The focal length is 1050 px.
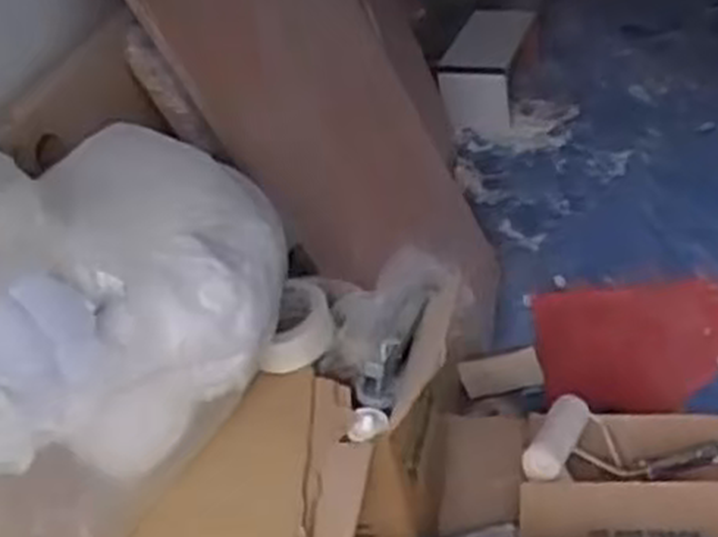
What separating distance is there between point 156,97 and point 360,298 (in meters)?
0.53

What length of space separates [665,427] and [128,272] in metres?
0.87

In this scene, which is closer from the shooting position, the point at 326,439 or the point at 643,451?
the point at 326,439

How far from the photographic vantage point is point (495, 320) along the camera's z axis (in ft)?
7.22

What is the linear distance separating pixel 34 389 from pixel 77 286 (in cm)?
18.4

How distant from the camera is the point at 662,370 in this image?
6.718 ft

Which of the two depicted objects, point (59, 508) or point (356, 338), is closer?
point (59, 508)

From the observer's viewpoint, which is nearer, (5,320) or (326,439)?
(5,320)

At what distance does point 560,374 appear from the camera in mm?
2047

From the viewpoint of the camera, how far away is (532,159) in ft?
8.92

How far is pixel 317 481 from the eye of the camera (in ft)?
3.96

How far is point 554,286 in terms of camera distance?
2.31 metres

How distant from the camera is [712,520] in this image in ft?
4.45

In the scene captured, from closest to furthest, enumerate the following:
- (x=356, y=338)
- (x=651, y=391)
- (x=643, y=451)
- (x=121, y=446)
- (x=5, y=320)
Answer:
(x=5, y=320) < (x=121, y=446) < (x=356, y=338) < (x=643, y=451) < (x=651, y=391)

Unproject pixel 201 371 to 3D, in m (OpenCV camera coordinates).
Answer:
(-0.163, 0.109, 1.133)

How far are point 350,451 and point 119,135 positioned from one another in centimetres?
46.6

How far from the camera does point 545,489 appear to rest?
1.44 m

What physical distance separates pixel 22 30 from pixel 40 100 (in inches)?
3.96

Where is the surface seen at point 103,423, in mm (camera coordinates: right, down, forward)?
(-265, 162, 1142)

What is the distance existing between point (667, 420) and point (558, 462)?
23.6 centimetres

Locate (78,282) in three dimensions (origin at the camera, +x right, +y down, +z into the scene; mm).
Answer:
(-310, 15, 1215)

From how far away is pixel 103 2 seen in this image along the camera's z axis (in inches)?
61.81

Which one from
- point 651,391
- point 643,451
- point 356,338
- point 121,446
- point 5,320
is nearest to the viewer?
point 5,320
